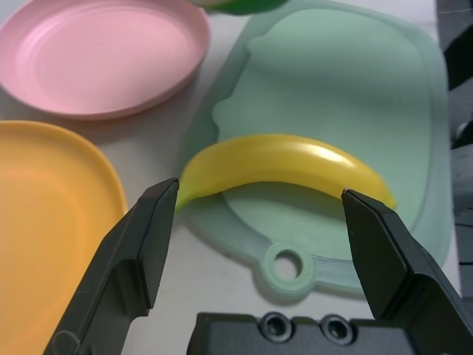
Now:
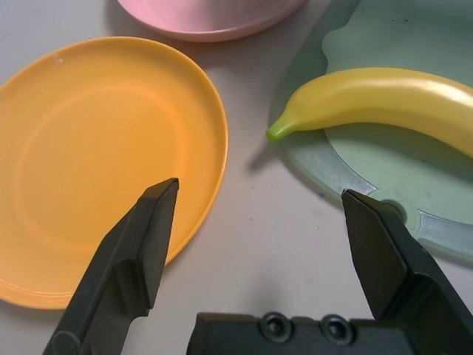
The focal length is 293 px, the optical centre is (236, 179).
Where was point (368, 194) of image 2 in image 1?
[267, 246]
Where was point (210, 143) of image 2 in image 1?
[111, 220]
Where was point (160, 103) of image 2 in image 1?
[55, 183]
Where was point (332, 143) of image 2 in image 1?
[231, 204]
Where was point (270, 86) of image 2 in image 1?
[168, 155]
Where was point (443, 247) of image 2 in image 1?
[336, 285]
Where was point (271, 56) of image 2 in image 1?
[167, 127]
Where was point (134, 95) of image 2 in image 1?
[24, 178]
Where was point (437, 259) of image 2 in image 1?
[333, 297]
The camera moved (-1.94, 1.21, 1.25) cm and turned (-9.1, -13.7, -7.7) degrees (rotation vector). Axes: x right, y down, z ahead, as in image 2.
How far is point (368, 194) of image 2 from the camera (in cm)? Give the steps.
In image 1: (267, 246)
Lens distortion: small
With the camera's turn undone = (267, 246) rotated by (9.1, 13.7, 7.7) degrees = (333, 209)
Parallax in x = 333 − 368 = -35 px
Pixels from centre = 333 − 236 = 97 px
Depth = (focal length × move right − pixels from centre × move ahead) ÷ parallax = (293 × (-1.94) − 97 × 1.25) ÷ (-35) = (-568.42 − 121.25) ÷ (-35) = -689.67 ÷ (-35) = 19.7 cm
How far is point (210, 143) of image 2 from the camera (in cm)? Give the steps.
In image 1: (111, 220)
Lens distortion: small
With the camera's turn undone = (111, 220) rotated by (9.1, 13.7, 7.7) degrees = (187, 161)
Parallax in x = 187 − 210 = -23 px
Pixels from centre = 187 − 236 = -49 px
Depth = (focal length × move right − pixels from centre × move ahead) ÷ parallax = (293 × (-1.94) − (-49) × 1.25) ÷ (-23) = (-568.42 − (-61.25)) ÷ (-23) = -507.17 ÷ (-23) = 22.1 cm
